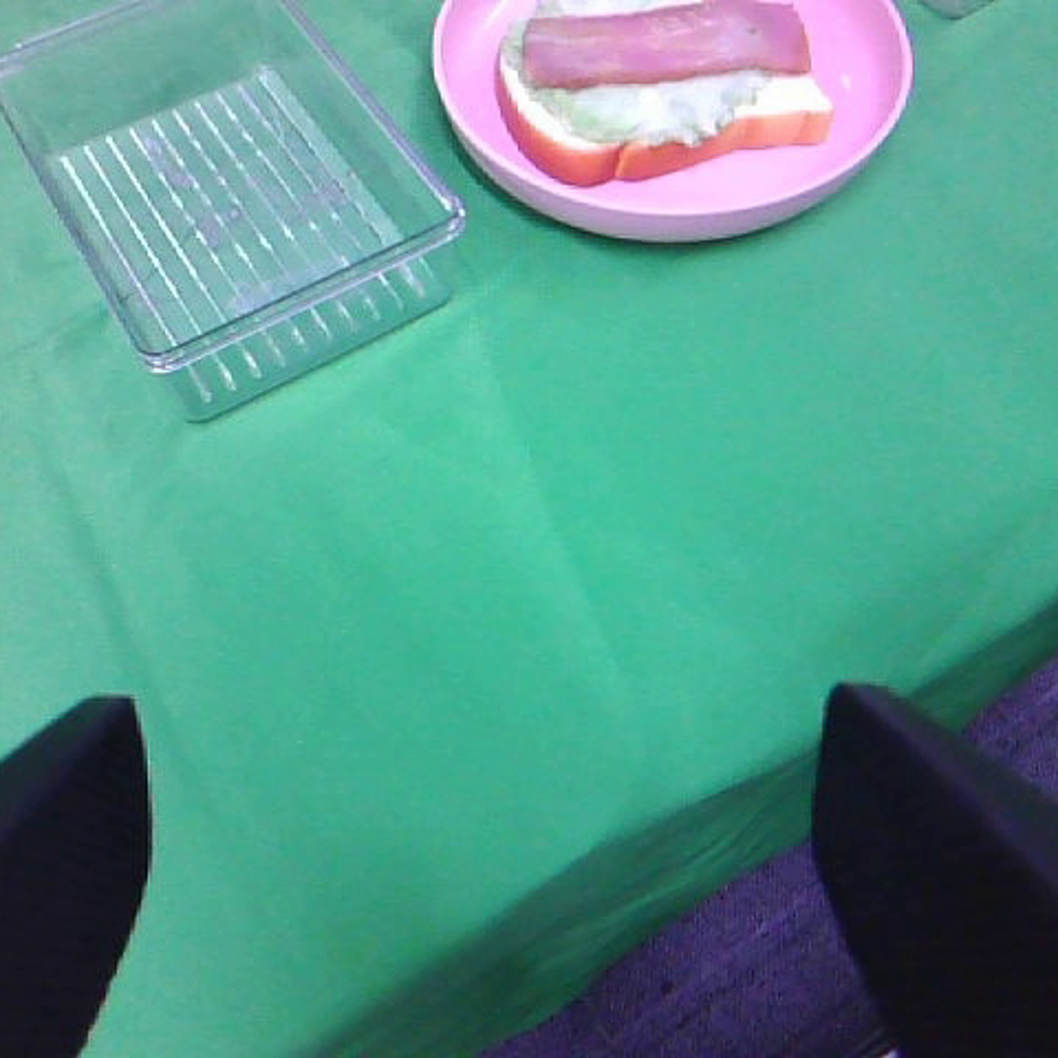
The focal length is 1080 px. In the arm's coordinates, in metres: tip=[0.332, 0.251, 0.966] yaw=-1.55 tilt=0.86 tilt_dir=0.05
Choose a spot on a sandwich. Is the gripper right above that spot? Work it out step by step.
Sandwich: pixel (618, 89)
Going straight down, the gripper lands at: (481, 968)
Offset right in the image ≈ 0.059 m
Offset up in the image ≈ 0.349 m
Image right, in the arm's axes = (cos(yaw), sin(yaw)) = (cos(-1.55), sin(-1.55)) = (0.021, -1.000)
Image up, in the arm's axes = (-sin(yaw), cos(yaw)) = (1.000, 0.021)
Move = offset right * image right + offset up * image up = 0.059 * (0.021, -1.000) + 0.349 * (1.000, 0.021) = (0.350, -0.052) m
New position = tip + move = (0.332, 0.251) + (0.350, -0.052) = (0.682, 0.199) m
Length of the move = sqrt(0.350^2 + (-0.052)^2) = 0.354 m
Lined up (within 0.02 m)? 0.354 >= 0.02, so no
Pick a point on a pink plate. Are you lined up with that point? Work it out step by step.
Pink plate: pixel (739, 192)
Going straight down, the gripper lands at: (481, 968)
Offset right in the image ≈ 0.112 m
Offset up in the image ≈ 0.309 m
Image right, in the arm's axes = (cos(yaw), sin(yaw)) = (cos(-1.55), sin(-1.55)) = (0.021, -1.000)
Image up, in the arm's axes = (-sin(yaw), cos(yaw)) = (1.000, 0.021)
Move = offset right * image right + offset up * image up = 0.112 * (0.021, -1.000) + 0.309 * (1.000, 0.021) = (0.311, -0.106) m
New position = tip + move = (0.332, 0.251) + (0.311, -0.106) = (0.643, 0.145) m
Length of the move = sqrt(0.311^2 + (-0.106)^2) = 0.329 m
Lined up (within 0.02 m)? 0.329 >= 0.02, so no
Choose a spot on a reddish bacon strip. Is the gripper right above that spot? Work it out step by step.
Reddish bacon strip: pixel (699, 38)
Going straight down, the gripper lands at: (481, 968)
Offset right in the image ≈ 0.096 m
Offset up in the image ≈ 0.374 m
Image right, in the arm's axes = (cos(yaw), sin(yaw)) = (cos(-1.55), sin(-1.55)) = (0.021, -1.000)
Image up, in the arm's axes = (-sin(yaw), cos(yaw)) = (1.000, 0.021)
Move = offset right * image right + offset up * image up = 0.096 * (0.021, -1.000) + 0.374 * (1.000, 0.021) = (0.376, -0.088) m
New position = tip + move = (0.332, 0.251) + (0.376, -0.088) = (0.708, 0.163) m
Length of the move = sqrt(0.376^2 + (-0.088)^2) = 0.386 m
Lined up (within 0.02 m)? 0.386 >= 0.02, so no
